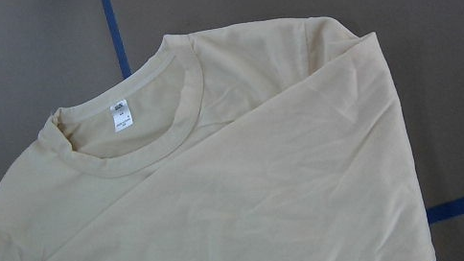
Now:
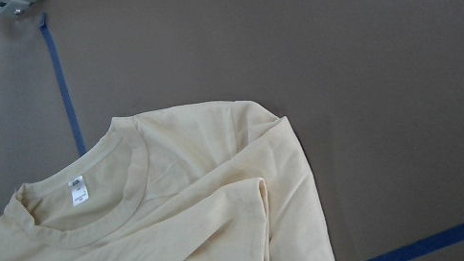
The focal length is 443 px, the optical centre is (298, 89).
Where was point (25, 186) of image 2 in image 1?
[61, 110]
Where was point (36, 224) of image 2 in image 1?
[74, 150]
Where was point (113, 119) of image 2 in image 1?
[165, 37]
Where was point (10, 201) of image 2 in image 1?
[44, 126]
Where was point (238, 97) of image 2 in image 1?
[312, 14]
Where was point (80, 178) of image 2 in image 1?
[123, 102]
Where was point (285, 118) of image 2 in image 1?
[373, 34]
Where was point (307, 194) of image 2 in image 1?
[393, 121]
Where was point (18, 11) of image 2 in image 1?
out of view
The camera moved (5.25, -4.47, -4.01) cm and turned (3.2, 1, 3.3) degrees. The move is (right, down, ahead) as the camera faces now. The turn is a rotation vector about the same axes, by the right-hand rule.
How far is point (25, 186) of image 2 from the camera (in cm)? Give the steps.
Same point in image 1: (61, 110)
Lens distortion: small
Corrected for the turn = (61, 110) rotated by (-3.2, -1, -3.3) degrees = (52, 149)
Disparity in y = 149 − 186 = -37 px
Pixels from centre = 149 − 89 = 60 px
Depth = (focal length × move down − pixels from centre × move ahead) / disparity = (443 × (-4.47) − 60 × (-4.01)) / (-37) = (-1980.21 − (-240.6)) / (-37) = -1739.61 / (-37) = 47.0 cm
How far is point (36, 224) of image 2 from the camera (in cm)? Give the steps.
Same point in image 1: (74, 150)
Lens distortion: small
Corrected for the turn = (74, 150) rotated by (-3.2, -1, -3.3) degrees = (67, 189)
Disparity in y = 189 − 224 = -35 px
Pixels from centre = 189 − 89 = 100 px
Depth = (focal length × move down − pixels from centre × move ahead) / disparity = (443 × (-4.47) − 100 × (-4.01)) / (-35) = (-1980.21 − (-401)) / (-35) = -1579.21 / (-35) = 45.1 cm
